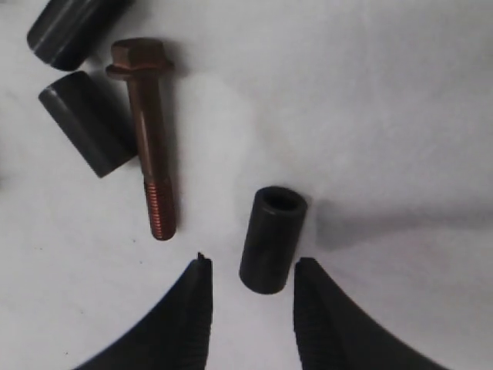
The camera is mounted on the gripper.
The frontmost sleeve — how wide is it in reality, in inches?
0.7

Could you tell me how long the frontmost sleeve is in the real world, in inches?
1.5

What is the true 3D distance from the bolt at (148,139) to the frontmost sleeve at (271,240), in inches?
2.2

